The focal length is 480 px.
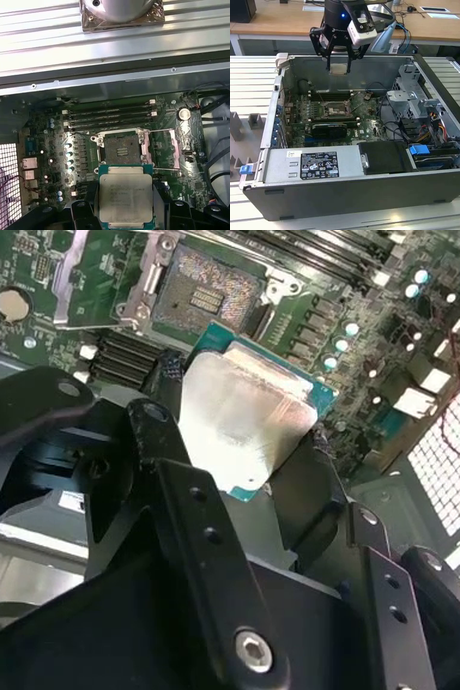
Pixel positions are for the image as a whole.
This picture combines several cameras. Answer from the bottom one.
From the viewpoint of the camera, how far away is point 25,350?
1.032 feet

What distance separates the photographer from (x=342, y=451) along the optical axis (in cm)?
37.3

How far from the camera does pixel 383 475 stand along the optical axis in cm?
34.5

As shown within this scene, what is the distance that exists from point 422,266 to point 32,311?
0.245m

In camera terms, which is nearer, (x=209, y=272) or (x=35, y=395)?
(x=35, y=395)

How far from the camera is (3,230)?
0.880ft

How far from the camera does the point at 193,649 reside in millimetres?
63

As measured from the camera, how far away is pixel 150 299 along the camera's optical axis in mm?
290

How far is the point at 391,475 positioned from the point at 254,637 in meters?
0.286

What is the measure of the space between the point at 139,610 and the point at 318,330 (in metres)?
0.271

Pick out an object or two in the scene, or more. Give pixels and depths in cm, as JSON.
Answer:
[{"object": "tilted chip", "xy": [245, 422], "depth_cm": 14.6}]

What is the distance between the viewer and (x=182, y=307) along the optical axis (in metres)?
0.295

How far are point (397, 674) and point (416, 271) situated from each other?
275mm

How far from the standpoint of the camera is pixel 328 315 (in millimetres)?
305

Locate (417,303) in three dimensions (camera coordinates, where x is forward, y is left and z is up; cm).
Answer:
(30.1, -11.8, 9.9)

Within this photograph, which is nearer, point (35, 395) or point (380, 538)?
point (35, 395)

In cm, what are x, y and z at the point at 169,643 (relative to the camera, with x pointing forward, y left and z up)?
(6.6, 0.8, -2.5)

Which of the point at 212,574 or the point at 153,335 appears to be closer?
the point at 212,574
